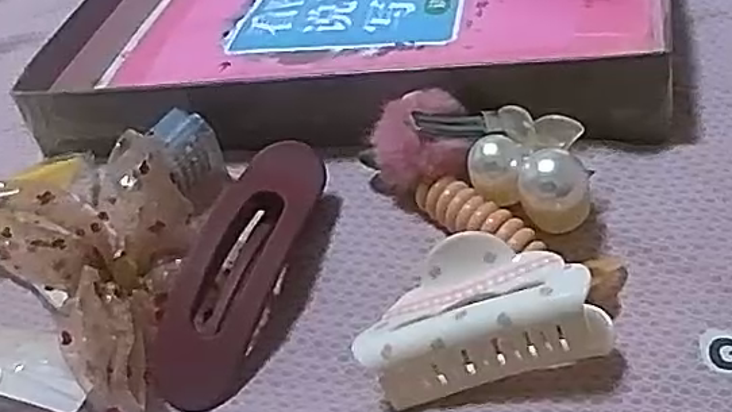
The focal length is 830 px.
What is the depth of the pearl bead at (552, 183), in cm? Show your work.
True size ~ 2.8 cm
Edges: (551, 151), (556, 233)
Size in pixels = sqrt((556 - 551)**2 + (233 - 151)**2) = 82 px
Distance = focal length * true size / size in pixels = 830 * 2.8 / 82 = 28.3 cm
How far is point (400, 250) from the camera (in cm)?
30.1
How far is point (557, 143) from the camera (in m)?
0.291
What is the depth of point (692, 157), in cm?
31.0
